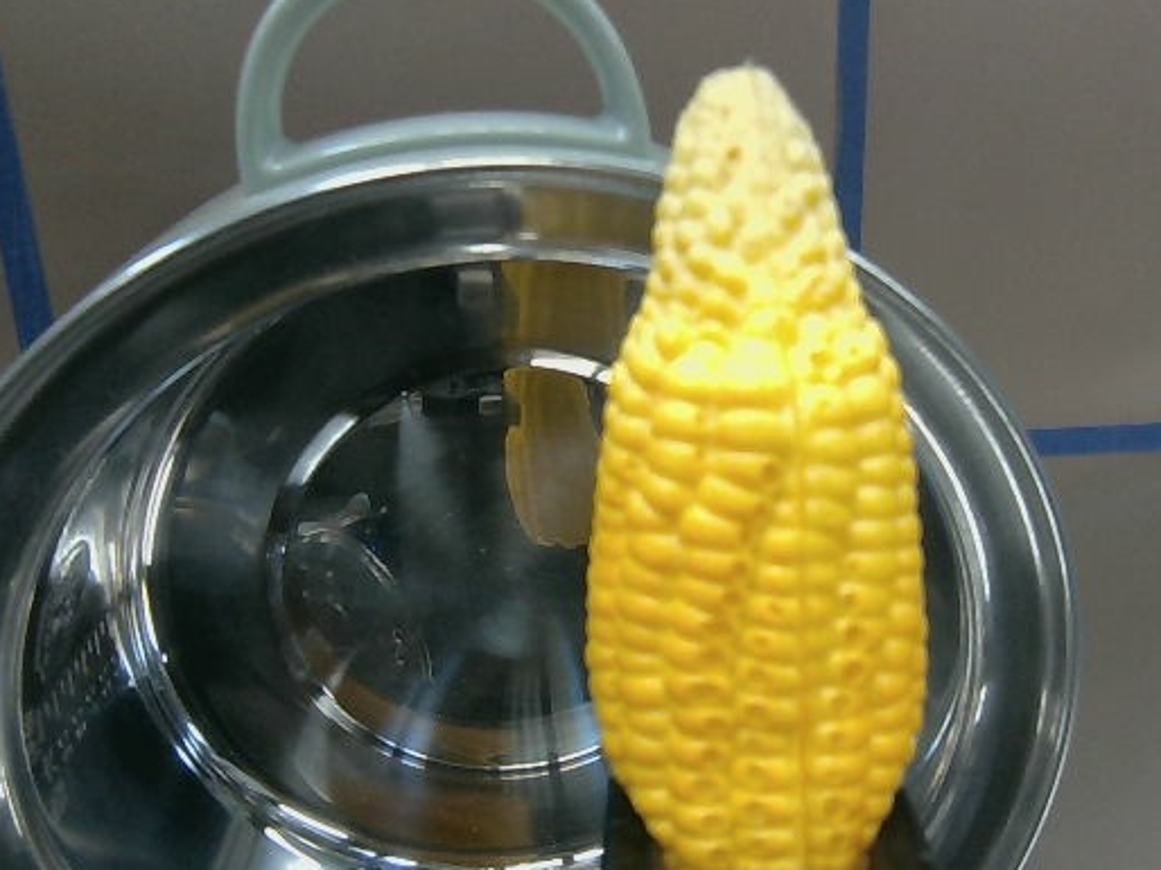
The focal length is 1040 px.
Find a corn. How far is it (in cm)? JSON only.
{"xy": [755, 595], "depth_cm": 12.2}
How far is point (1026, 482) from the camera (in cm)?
22.0
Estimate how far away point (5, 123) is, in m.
0.28
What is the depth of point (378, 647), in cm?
29.7
